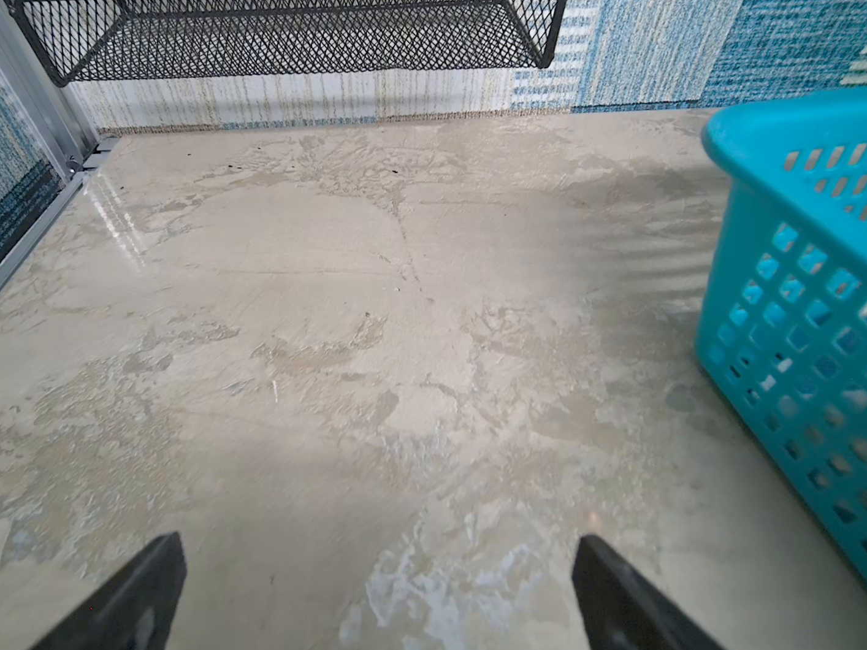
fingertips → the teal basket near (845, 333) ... 16.3cm
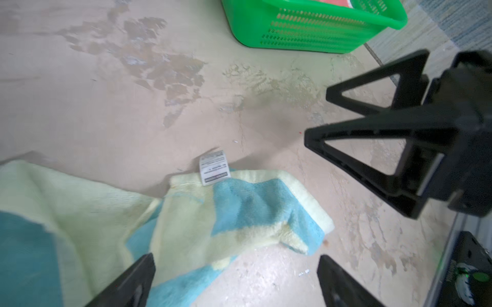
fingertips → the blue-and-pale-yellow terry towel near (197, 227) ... 6.0cm
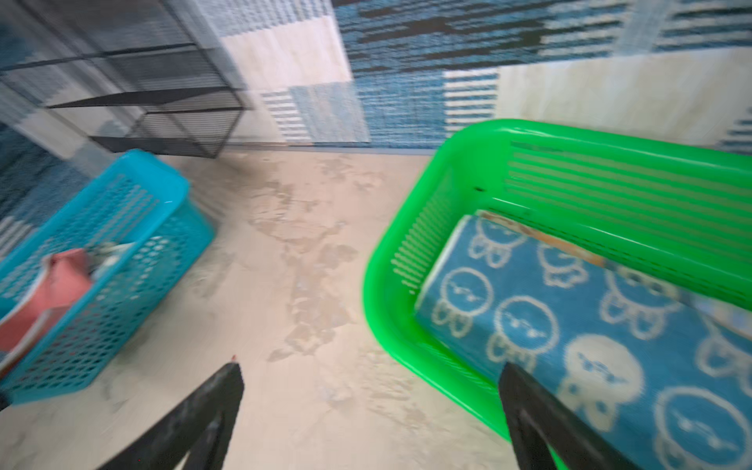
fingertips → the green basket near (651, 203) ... 32.4cm
